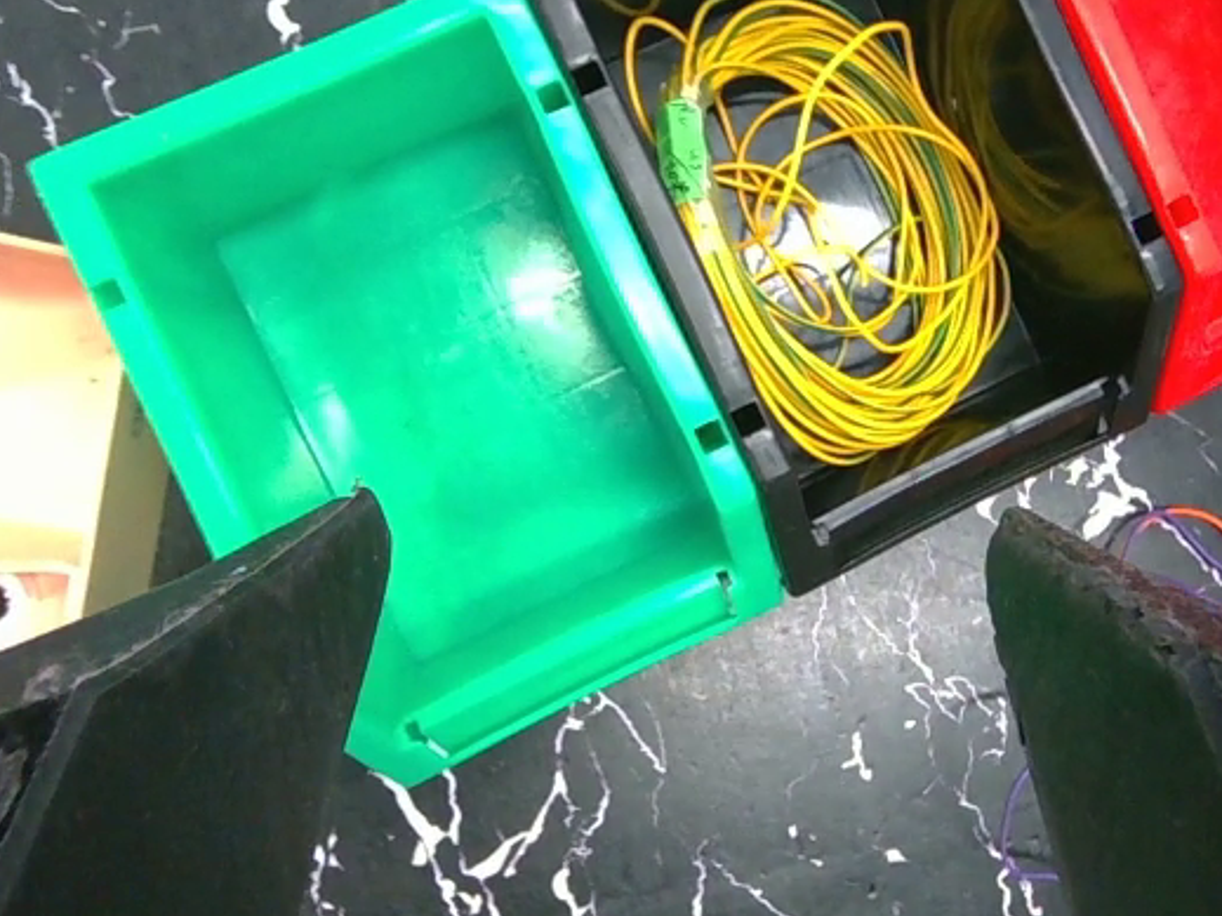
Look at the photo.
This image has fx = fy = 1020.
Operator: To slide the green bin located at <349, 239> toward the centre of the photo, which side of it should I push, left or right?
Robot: left
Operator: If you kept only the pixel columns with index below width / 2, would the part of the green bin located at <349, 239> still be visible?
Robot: yes
